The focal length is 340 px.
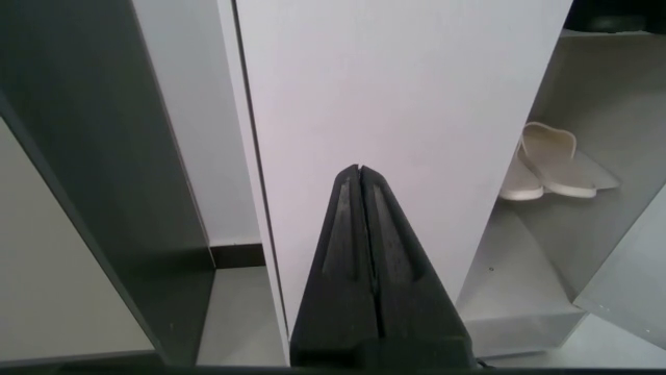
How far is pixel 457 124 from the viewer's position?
0.282 metres

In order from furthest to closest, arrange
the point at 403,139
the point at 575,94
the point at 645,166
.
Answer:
the point at 575,94 > the point at 645,166 > the point at 403,139

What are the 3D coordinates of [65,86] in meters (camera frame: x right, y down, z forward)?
(-0.239, -0.094, 0.301)

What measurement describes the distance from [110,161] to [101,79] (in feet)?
0.285

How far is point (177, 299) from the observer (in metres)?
0.519

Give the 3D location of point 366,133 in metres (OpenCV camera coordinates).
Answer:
(0.029, -0.048, 0.281)

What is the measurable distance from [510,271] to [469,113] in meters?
0.388

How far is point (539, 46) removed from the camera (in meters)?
0.248

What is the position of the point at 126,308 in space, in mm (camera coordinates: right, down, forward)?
(-244, 138, 399)

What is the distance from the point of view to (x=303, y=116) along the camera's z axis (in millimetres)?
267

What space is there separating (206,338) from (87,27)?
50.5 centimetres

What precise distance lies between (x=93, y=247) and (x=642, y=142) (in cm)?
62.3

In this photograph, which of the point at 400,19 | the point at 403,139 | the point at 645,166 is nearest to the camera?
the point at 400,19

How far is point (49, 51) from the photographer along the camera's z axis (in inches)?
11.22

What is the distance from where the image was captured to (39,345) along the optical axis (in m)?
0.425

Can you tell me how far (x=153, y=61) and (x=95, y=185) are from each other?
0.224 meters

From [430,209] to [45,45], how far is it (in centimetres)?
36.9

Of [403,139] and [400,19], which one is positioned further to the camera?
[403,139]

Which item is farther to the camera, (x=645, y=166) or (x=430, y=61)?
(x=645, y=166)

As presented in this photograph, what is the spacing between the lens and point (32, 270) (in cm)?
34.5

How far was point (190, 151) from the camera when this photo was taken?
1.849 feet

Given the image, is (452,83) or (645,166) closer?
(452,83)

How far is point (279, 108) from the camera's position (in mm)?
261
